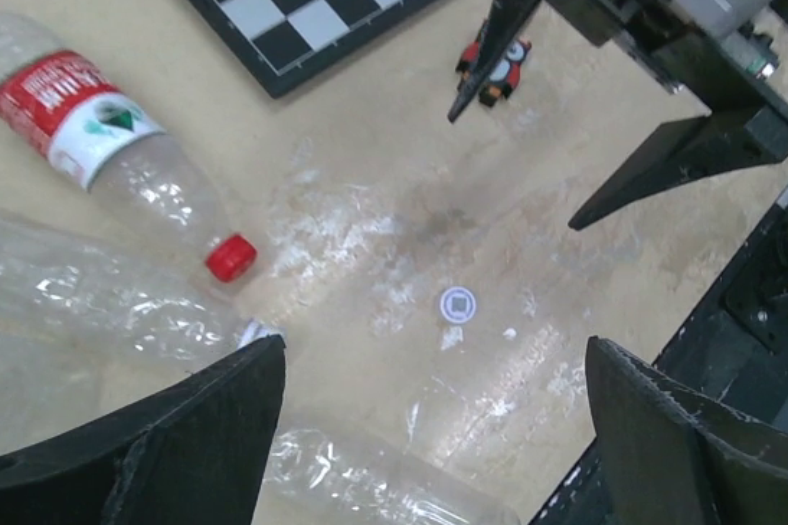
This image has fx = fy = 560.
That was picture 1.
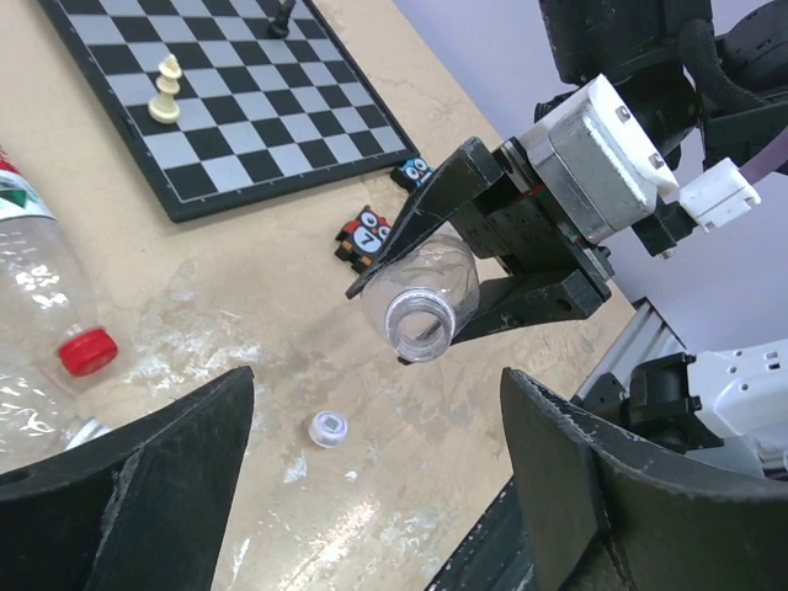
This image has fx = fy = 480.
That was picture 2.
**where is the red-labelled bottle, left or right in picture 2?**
Left.

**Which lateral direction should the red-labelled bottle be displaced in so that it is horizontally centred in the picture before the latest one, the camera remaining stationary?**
Right.

